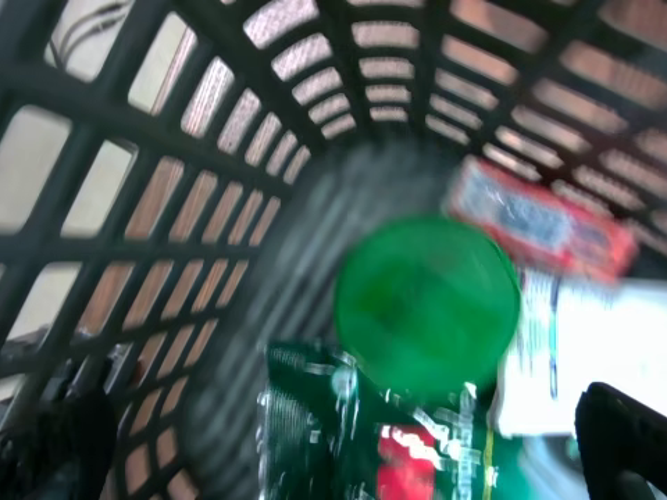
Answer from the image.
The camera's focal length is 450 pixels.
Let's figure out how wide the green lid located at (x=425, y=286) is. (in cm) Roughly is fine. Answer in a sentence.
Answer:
The width of the green lid located at (x=425, y=286) is 6 cm.
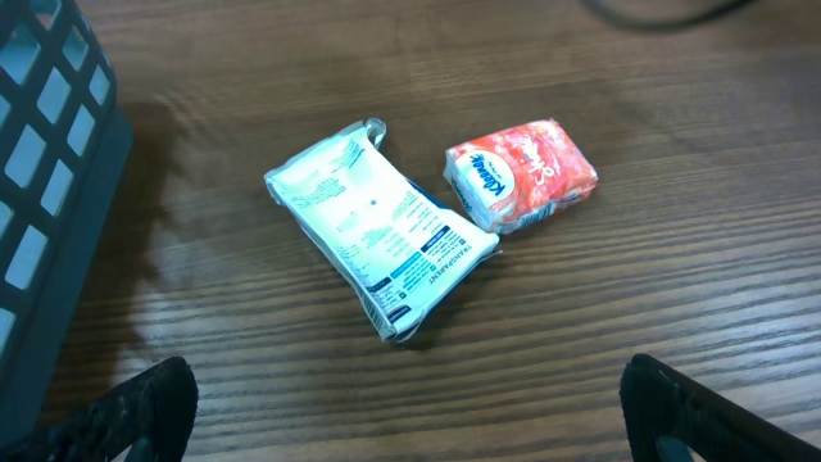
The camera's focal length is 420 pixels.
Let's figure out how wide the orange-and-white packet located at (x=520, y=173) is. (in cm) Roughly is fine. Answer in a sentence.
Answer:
The width of the orange-and-white packet located at (x=520, y=173) is 7 cm.
